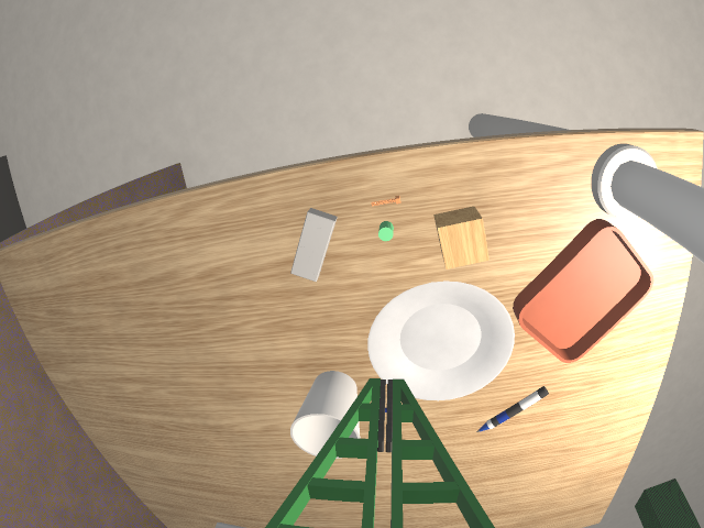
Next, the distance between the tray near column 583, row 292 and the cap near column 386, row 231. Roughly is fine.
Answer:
267 millimeters
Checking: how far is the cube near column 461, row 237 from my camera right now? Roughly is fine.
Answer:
372 millimeters
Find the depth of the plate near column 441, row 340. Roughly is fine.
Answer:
474 millimeters
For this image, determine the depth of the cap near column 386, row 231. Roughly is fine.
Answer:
404 millimeters
